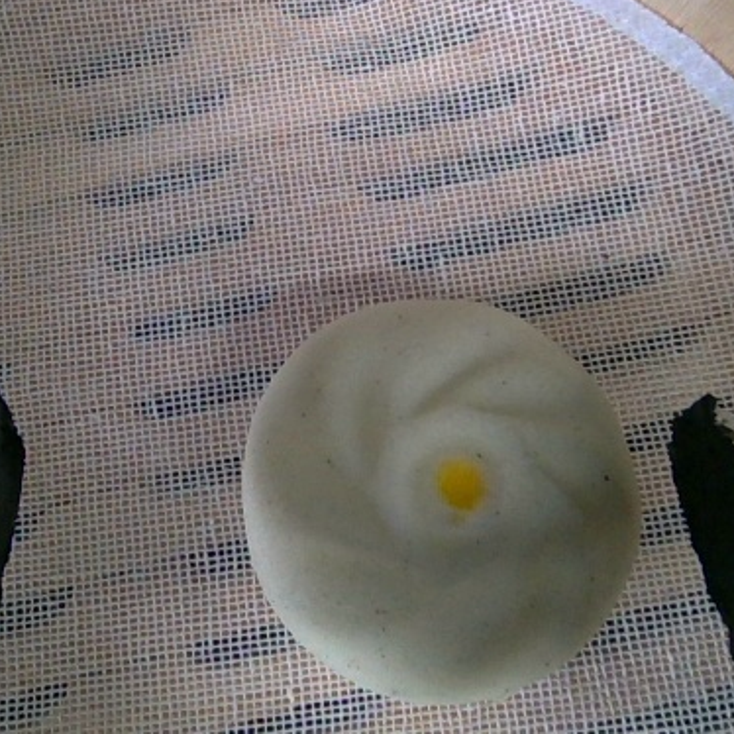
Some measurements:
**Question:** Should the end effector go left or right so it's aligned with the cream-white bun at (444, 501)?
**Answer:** Right.

